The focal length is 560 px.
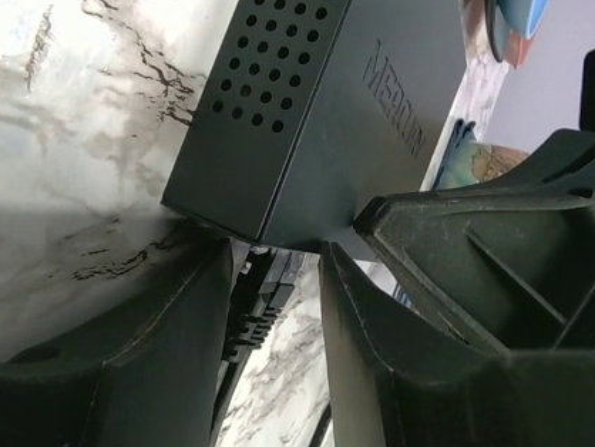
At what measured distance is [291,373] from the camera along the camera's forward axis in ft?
0.88

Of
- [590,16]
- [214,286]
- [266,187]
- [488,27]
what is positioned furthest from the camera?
[590,16]

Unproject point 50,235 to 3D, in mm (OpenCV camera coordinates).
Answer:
(-42, 2, 94)

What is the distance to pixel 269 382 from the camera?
0.24 meters

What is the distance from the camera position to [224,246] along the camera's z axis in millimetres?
146

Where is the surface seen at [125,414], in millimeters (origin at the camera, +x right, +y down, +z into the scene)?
(-22, 25, 73)

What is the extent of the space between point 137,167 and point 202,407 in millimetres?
61

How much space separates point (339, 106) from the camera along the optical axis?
0.13 m

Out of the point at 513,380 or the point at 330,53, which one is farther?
the point at 330,53

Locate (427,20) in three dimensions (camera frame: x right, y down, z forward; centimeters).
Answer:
(3.9, -6.1, 16.3)

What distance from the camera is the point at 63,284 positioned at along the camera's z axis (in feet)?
0.33

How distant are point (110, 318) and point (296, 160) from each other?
0.05 m

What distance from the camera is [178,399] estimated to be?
0.11m

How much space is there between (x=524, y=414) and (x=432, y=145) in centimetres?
21.7

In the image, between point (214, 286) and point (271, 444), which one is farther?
point (271, 444)

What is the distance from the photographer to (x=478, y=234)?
0.594 feet

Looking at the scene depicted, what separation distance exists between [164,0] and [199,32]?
1.4 centimetres

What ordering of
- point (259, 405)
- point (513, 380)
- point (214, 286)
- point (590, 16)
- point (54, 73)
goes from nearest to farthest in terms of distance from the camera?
1. point (513, 380)
2. point (54, 73)
3. point (214, 286)
4. point (259, 405)
5. point (590, 16)

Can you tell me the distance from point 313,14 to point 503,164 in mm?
393

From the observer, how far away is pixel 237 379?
0.554ft

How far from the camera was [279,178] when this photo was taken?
111 millimetres

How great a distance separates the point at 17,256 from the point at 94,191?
18mm

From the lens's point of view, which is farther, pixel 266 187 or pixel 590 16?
pixel 590 16
